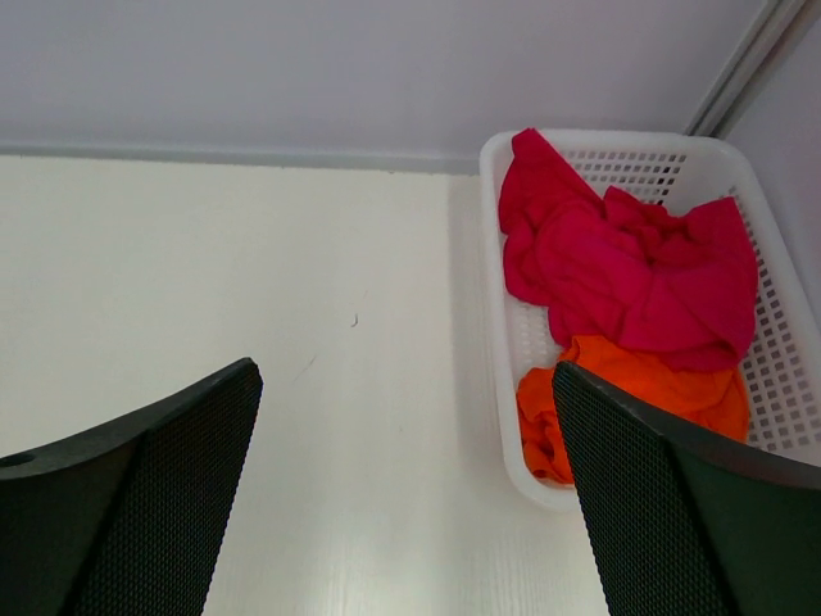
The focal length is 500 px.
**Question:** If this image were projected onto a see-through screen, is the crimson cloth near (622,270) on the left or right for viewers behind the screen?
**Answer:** left

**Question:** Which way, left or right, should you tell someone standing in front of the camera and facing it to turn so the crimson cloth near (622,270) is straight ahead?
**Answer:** left

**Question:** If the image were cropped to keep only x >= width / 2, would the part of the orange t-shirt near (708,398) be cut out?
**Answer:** no

